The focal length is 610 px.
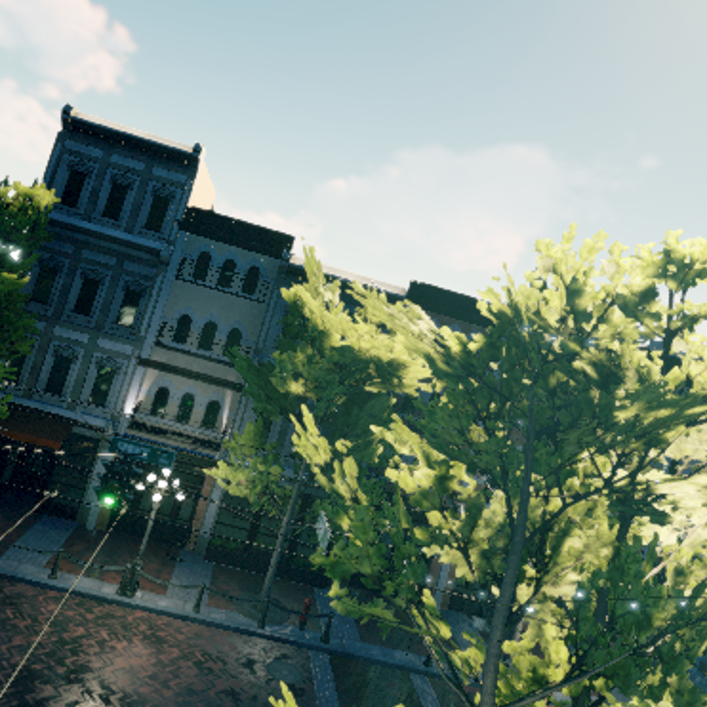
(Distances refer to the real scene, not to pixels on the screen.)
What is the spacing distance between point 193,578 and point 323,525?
8.74 meters

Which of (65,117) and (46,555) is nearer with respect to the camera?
(46,555)

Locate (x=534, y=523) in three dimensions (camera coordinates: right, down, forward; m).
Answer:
(2.22, 2.02, 8.02)

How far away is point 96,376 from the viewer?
892 inches

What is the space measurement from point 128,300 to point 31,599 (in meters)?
10.2

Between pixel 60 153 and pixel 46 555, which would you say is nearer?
pixel 46 555

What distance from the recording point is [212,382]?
76.7ft

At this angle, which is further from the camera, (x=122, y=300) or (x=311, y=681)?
(x=122, y=300)

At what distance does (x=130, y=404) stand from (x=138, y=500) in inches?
136

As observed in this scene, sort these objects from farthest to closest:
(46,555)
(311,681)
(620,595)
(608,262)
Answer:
(46,555)
(311,681)
(608,262)
(620,595)

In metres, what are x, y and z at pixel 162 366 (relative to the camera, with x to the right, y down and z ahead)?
(-7.21, 0.37, 23.03)

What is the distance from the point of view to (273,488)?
19.2 metres

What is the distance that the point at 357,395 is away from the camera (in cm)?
2169

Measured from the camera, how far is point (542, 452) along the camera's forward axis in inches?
322

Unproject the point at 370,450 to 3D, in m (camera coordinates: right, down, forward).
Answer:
(0.46, 2.73, 18.76)

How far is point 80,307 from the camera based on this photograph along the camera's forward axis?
2268 cm

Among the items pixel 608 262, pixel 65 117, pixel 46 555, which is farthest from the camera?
pixel 65 117

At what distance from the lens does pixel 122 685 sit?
1541 cm

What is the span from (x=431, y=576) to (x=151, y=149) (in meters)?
19.6

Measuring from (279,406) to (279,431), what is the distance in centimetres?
362

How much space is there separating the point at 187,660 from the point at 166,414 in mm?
7843

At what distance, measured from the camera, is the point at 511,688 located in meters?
7.54

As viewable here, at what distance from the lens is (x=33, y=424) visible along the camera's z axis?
2131cm
